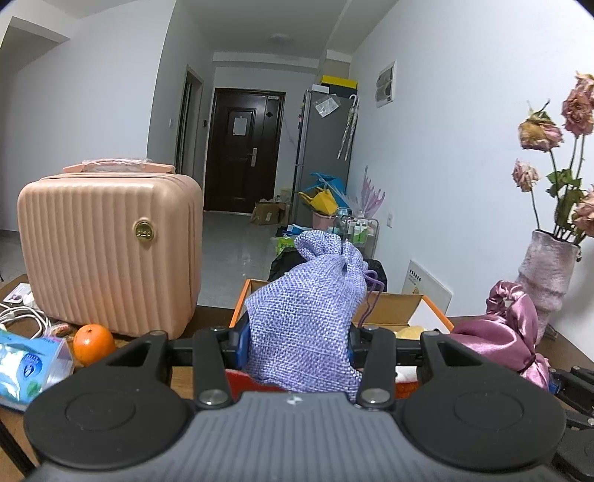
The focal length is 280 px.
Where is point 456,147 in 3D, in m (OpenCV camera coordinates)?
(0.733, -0.462, 1.055)

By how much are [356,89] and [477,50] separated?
2.044 m

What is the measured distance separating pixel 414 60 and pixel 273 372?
6.370 ft

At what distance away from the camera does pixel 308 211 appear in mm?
2912

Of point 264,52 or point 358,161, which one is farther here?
point 264,52

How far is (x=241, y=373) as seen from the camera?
250mm

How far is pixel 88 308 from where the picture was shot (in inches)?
12.60

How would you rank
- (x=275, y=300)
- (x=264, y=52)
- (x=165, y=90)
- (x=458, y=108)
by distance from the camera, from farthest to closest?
(x=264, y=52)
(x=165, y=90)
(x=458, y=108)
(x=275, y=300)

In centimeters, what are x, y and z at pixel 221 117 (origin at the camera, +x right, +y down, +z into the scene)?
(-122.8, -216.2, 411.8)

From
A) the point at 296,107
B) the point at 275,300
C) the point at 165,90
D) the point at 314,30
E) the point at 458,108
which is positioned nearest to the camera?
the point at 275,300

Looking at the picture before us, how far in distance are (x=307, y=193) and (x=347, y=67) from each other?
1.888 meters

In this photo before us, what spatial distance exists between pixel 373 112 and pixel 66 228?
2.407 meters

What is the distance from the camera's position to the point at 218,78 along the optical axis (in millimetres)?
3858

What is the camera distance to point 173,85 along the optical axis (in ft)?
7.839

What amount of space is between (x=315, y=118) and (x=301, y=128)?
0.180 m

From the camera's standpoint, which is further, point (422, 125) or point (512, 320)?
point (422, 125)

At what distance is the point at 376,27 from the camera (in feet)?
6.527

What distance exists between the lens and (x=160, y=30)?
5.811 feet

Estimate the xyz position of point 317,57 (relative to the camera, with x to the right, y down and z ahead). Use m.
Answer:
(0.334, -2.936, 3.532)

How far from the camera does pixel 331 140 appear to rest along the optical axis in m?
2.736

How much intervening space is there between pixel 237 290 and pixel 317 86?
2.176m

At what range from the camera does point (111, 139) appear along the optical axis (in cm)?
206.7

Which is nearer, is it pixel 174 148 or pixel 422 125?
pixel 422 125
